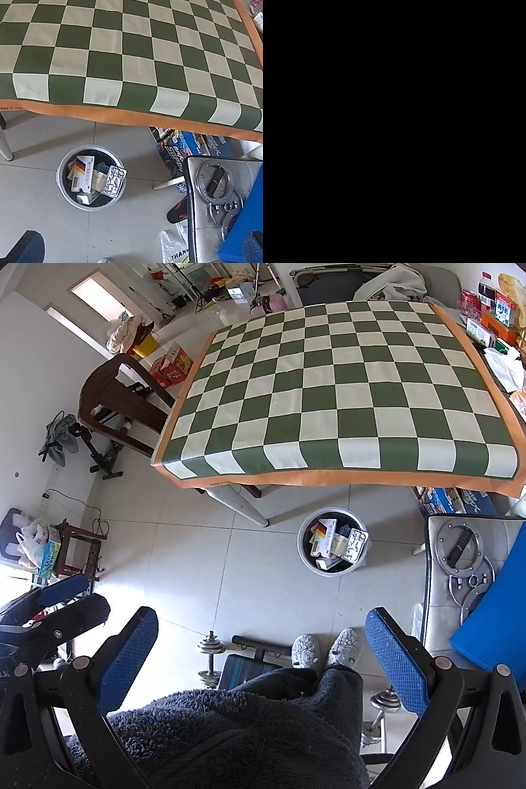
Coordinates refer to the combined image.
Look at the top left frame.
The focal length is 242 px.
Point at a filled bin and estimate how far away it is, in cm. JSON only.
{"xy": [66, 188], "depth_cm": 83.7}
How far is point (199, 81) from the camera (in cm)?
54.6
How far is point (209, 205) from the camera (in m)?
0.788
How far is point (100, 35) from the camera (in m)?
0.498
